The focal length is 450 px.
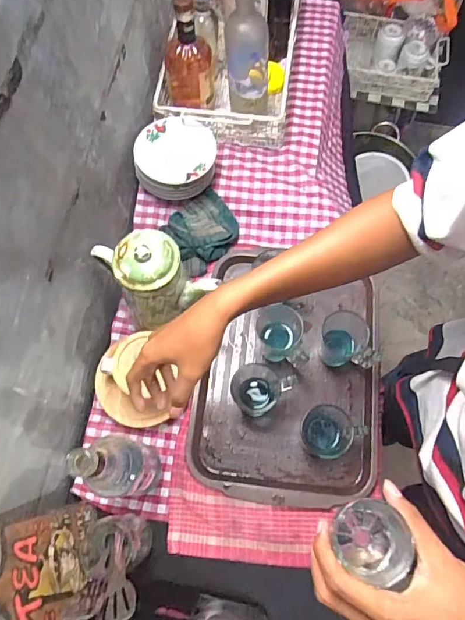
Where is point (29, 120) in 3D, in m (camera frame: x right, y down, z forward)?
(-0.229, -0.214, 0.508)

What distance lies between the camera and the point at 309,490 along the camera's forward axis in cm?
70.1

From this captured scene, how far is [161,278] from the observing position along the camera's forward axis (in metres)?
0.636

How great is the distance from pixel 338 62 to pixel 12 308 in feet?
3.013

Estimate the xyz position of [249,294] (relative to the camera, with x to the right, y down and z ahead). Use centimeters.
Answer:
(1.7, -1.6, 44.1)

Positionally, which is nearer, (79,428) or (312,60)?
(79,428)

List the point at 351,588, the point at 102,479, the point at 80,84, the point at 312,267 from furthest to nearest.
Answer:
1. the point at 80,84
2. the point at 102,479
3. the point at 312,267
4. the point at 351,588

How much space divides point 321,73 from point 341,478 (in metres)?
0.850

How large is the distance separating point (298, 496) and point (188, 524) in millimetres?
175

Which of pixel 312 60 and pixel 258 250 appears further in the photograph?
pixel 312 60

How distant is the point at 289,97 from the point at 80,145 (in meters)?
0.506

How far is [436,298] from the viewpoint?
5.069 feet

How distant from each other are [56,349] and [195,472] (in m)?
0.286

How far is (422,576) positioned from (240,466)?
1.433ft

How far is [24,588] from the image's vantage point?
0.533m

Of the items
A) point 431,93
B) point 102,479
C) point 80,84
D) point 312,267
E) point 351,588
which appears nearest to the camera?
point 351,588

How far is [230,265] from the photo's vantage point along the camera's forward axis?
0.847 meters

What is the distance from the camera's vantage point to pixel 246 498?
702mm

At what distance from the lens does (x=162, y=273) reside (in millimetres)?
636

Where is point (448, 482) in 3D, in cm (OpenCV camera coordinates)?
(25.5, 20.4, 52.8)

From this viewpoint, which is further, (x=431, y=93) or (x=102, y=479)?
(x=431, y=93)

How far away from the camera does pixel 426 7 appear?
145.9 centimetres

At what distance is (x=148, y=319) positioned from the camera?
2.408 ft
